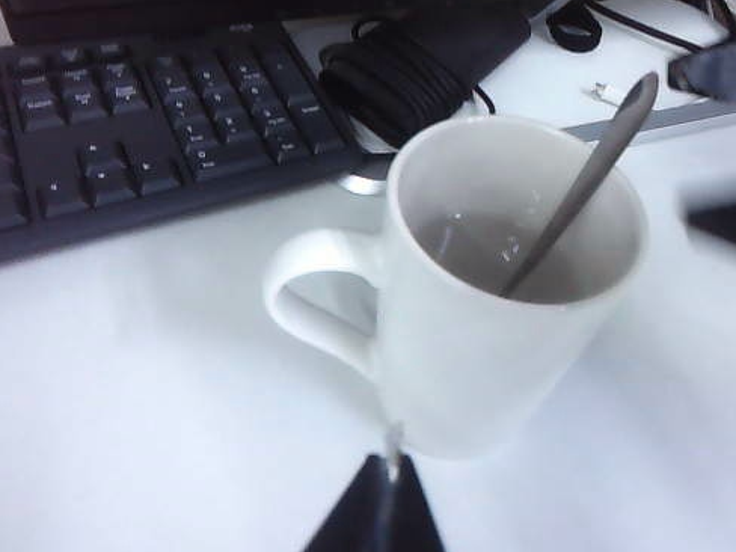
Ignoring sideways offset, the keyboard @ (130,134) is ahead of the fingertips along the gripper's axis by 24.0 centimetres.
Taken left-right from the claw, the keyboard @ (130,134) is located 15.2 centimetres to the left.
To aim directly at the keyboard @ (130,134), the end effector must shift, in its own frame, down.
